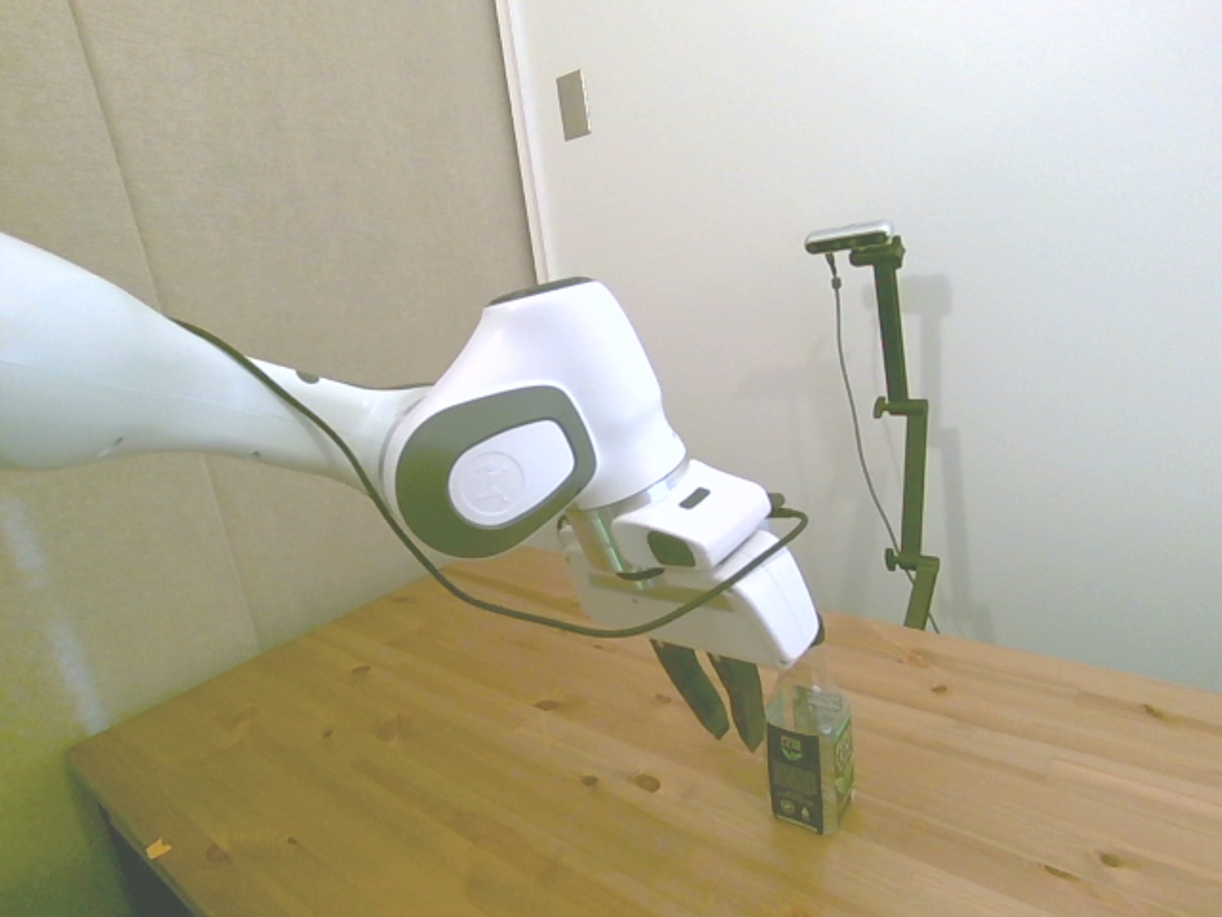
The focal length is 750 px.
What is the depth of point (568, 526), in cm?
56.5
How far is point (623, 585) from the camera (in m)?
0.53
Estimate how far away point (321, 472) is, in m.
0.48
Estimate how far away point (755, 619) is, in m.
0.43
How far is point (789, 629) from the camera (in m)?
0.43
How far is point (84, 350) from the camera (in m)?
0.33
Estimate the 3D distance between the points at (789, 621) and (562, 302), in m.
0.22
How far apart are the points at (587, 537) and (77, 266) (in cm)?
29.3
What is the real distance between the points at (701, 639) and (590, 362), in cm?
19.3
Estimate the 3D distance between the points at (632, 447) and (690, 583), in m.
0.10
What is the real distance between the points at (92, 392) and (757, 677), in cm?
40.9
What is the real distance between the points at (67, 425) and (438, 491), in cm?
16.3
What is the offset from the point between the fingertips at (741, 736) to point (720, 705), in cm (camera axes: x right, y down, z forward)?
-1.3, -1.8, 1.2
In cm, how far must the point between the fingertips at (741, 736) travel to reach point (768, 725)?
3.2
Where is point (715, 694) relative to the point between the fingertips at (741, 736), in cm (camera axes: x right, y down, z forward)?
-1.8, -2.8, 0.8
